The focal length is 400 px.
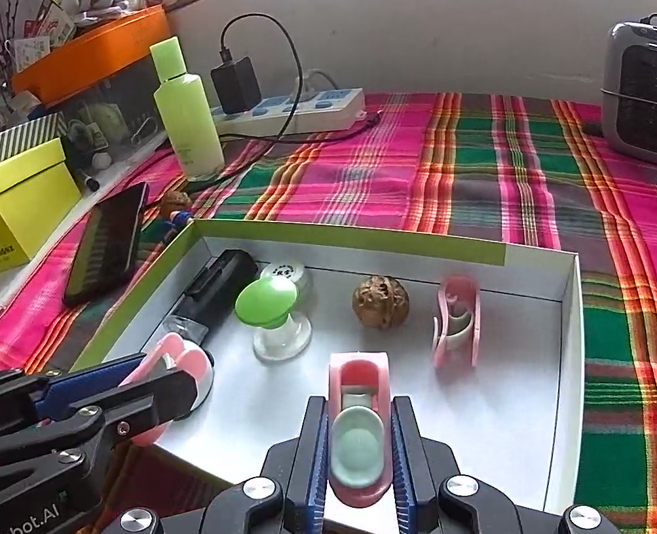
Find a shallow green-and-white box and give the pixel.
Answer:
(570,328)

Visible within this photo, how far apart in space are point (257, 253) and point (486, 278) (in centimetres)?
14.6

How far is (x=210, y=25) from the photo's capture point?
0.569 metres

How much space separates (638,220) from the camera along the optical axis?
0.232m

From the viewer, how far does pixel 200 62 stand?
2.026 feet

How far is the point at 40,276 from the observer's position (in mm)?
357

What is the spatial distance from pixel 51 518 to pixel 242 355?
153 millimetres

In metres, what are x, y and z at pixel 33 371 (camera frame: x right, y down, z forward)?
(-0.238, 0.075, 0.251)

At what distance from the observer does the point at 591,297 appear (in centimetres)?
19.4

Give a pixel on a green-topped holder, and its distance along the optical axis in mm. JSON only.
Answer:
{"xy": [269, 305], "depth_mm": 196}

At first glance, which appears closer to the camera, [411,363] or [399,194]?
[411,363]

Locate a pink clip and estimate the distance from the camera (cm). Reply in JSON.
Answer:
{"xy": [459, 322], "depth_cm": 18.5}

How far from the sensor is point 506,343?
18.4 cm

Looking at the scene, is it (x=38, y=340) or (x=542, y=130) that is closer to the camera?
(x=38, y=340)

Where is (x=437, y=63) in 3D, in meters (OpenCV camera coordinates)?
(0.150, -0.296, 0.513)

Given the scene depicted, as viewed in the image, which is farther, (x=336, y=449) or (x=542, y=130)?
(x=542, y=130)

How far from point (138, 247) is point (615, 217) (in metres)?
0.386

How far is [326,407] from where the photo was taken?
11.0 centimetres

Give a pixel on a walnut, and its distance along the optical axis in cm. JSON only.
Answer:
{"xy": [380, 302], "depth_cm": 19.3}

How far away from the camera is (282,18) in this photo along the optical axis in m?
0.536

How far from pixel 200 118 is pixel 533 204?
0.313 metres
